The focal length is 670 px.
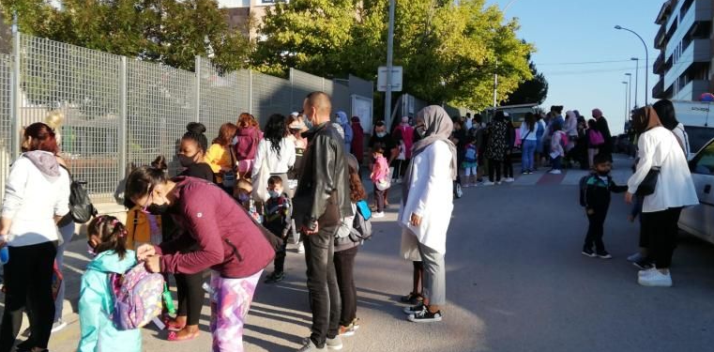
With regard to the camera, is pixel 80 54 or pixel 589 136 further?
pixel 589 136

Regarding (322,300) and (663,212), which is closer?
(322,300)

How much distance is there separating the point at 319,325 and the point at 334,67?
72.6 ft

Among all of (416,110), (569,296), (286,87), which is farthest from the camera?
(416,110)

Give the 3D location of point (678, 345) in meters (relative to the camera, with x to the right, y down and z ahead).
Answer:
(2.40, 1.27, 5.09)

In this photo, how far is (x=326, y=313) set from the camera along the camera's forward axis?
15.7 feet

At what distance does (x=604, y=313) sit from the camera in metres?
5.87

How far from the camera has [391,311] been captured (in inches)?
238

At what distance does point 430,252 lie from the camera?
5.44 m

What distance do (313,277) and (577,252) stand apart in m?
4.71

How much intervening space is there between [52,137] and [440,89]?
919 inches

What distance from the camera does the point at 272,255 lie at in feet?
12.7

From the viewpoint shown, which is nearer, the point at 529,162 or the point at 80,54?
the point at 80,54

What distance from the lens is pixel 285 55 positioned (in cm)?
2721

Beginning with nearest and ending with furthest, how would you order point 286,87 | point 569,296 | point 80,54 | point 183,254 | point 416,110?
1. point 183,254
2. point 569,296
3. point 80,54
4. point 286,87
5. point 416,110

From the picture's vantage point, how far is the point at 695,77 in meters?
55.2

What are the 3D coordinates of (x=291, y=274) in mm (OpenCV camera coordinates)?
(-743, 1112, 7535)

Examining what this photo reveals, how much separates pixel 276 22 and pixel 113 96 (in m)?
17.8

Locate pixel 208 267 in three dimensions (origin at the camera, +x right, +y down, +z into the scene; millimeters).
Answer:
(-822, 510, 3681)

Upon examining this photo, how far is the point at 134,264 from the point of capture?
3499 millimetres

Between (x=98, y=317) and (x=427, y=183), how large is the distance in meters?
2.83

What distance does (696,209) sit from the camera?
299 inches

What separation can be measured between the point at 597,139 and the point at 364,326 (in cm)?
1242
